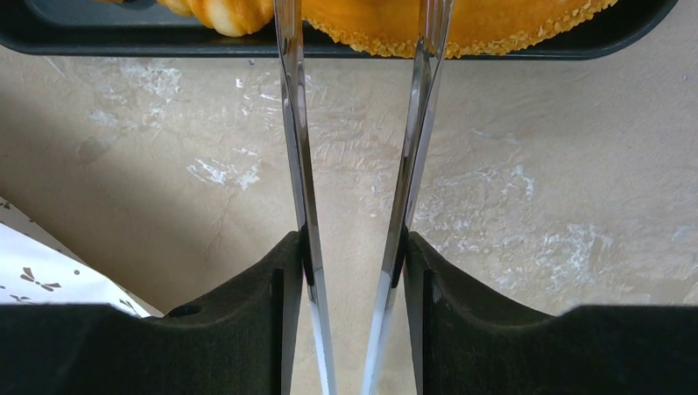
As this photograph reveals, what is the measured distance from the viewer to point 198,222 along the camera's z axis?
244 mm

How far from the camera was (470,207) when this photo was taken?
0.707 ft

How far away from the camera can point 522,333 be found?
0.142 ft

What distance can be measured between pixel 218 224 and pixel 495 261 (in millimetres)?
173

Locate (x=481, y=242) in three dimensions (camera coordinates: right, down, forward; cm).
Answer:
(7.8, 2.6, 22.1)

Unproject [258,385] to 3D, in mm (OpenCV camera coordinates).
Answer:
(-18, 38, 75)

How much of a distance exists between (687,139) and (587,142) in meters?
0.049

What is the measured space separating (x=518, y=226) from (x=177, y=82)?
0.695 feet

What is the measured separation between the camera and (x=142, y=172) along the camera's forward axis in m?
0.238

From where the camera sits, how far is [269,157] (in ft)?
0.732

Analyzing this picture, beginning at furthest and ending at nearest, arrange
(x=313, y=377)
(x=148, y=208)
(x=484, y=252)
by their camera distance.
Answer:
(x=313, y=377)
(x=148, y=208)
(x=484, y=252)

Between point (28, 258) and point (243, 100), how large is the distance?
0.132 meters

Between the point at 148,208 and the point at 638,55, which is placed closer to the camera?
the point at 638,55

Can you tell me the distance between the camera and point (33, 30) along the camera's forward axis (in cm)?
20.6

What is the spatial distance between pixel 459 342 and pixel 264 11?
17.1 centimetres

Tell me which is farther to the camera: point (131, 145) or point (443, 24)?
point (131, 145)

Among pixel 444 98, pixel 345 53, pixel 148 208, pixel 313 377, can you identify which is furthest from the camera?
pixel 313 377

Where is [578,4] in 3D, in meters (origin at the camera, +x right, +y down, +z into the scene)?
(0.077, -0.065, 0.124)

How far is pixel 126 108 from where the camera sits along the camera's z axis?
8.89 inches

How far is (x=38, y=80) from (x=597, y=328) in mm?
297

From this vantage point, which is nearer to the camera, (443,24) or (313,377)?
(443,24)

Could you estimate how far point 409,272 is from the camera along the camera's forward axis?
12.3 centimetres

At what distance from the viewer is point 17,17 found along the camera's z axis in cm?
20.6
